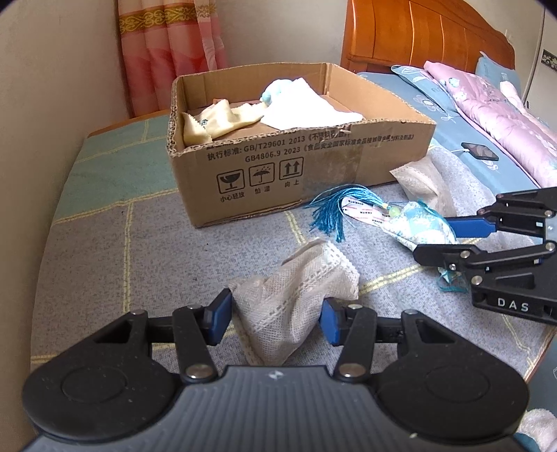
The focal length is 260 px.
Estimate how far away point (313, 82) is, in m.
0.38
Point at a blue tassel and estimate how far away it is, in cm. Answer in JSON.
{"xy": [327, 215], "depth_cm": 22.7}
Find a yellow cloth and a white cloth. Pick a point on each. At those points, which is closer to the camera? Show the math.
Yellow cloth: pixel (217, 120), depth ≈ 28.6 cm
White cloth: pixel (277, 309), depth ≈ 13.8 cm
Comparison: 13.8 < 28.6
Answer: white cloth
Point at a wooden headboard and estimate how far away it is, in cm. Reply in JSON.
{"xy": [385, 33], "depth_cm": 86.1}
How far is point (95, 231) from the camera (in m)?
0.21
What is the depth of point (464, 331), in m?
0.16
